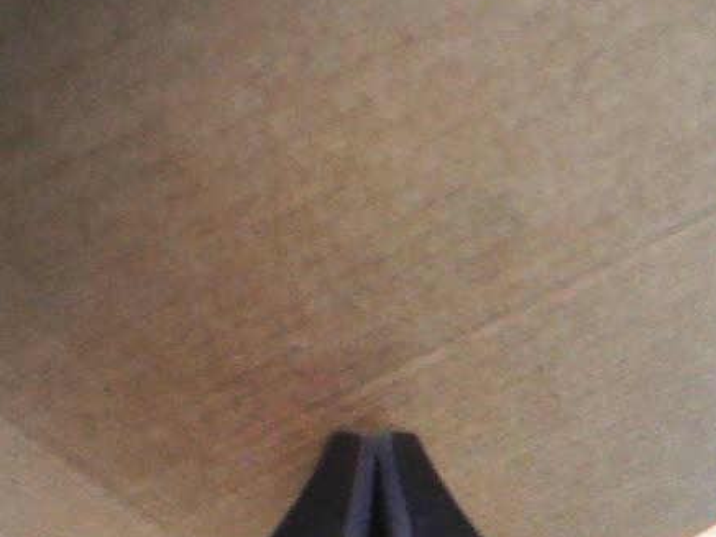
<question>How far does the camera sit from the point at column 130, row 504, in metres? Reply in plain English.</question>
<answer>I'd estimate 0.116 m.</answer>
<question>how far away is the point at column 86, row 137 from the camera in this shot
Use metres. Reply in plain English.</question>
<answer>Depth: 0.079 m.</answer>
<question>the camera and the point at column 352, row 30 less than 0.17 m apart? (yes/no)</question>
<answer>yes</answer>
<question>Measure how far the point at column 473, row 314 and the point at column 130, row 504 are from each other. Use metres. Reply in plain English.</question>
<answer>0.056 m</answer>
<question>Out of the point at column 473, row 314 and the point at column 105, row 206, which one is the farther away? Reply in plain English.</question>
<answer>The point at column 473, row 314 is farther.</answer>
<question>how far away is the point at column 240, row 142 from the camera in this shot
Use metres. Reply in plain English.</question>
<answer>Roughly 0.084 m from the viewpoint.</answer>
